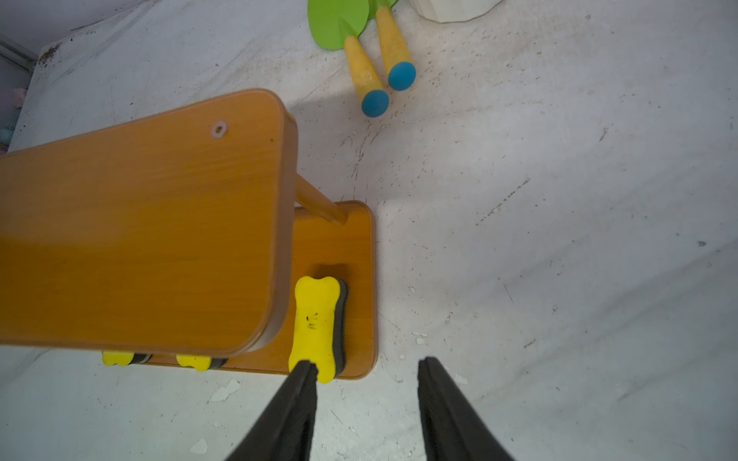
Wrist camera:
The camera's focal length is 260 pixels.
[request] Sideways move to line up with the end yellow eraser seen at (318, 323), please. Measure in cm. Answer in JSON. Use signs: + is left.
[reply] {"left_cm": 3.7}
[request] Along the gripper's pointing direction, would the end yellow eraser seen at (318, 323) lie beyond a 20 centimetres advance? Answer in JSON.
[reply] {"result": false}
